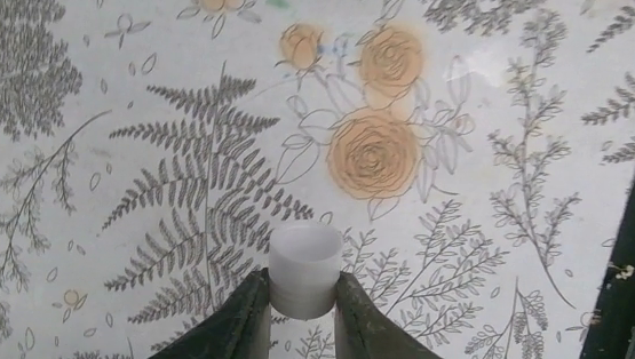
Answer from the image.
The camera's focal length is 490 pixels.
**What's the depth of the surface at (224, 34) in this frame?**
8.7 inches from the camera.

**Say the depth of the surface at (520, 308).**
Somewhere near 8.7 inches.

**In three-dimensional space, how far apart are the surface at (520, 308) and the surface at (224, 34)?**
7.1 inches

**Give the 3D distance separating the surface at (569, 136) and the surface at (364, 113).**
That's roughly 3.5 inches.

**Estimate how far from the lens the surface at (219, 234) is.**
It's about 8.9 inches away.

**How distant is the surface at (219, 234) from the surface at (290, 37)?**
My estimate is 3.7 inches.

